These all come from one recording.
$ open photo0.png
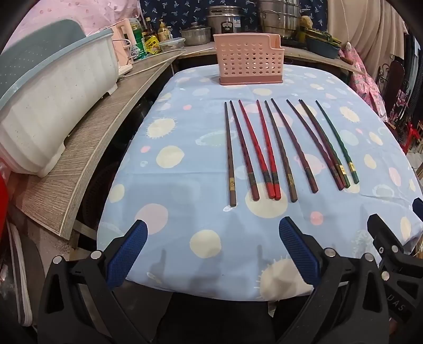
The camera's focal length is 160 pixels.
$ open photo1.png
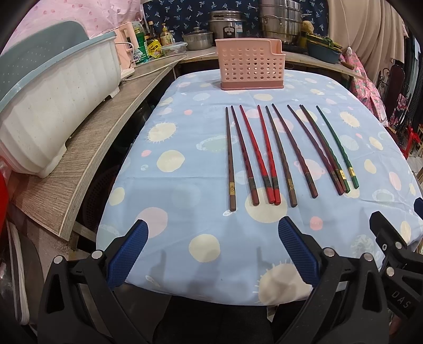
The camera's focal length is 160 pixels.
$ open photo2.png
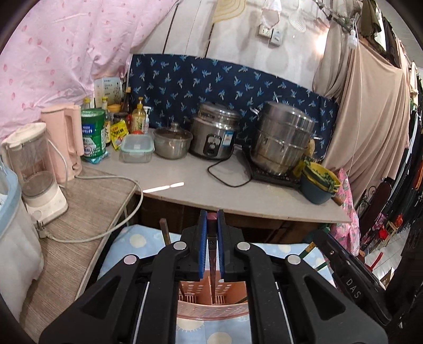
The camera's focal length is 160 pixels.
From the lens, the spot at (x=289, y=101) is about 89.2 cm away.
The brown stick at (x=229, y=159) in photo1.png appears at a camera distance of 24.7 cm.
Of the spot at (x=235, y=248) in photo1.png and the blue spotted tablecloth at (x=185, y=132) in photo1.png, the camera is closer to the spot at (x=235, y=248) in photo1.png.
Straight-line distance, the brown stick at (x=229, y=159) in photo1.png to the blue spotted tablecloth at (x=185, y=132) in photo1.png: 11.2 cm.
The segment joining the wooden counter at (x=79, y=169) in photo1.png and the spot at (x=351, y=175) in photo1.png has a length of 42.9 cm.
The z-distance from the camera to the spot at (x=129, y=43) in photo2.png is 59.2 cm.
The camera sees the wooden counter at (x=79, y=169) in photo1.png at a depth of 18.5 cm.
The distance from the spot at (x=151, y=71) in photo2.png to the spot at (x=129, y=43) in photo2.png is 25.5 cm.
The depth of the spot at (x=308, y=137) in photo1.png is 25.9 cm.
